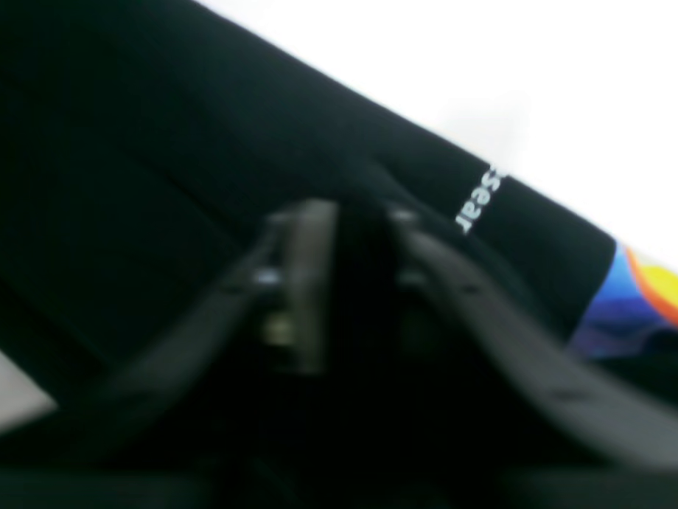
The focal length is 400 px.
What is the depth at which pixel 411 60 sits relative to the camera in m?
0.201

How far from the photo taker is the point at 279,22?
20.9 cm

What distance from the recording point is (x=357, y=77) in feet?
0.659

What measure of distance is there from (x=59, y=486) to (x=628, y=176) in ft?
0.727

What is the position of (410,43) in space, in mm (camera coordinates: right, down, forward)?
(36, -107, 202)

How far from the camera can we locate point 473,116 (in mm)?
192

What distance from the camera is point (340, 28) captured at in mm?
206

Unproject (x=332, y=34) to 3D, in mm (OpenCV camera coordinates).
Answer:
(-3, -113, 206)

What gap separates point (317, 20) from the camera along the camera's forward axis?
0.208 m

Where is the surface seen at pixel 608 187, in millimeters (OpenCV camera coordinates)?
(124, -31, 181)

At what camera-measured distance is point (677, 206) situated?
6.95 inches

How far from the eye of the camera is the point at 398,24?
0.672ft

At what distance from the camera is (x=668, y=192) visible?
0.584 feet
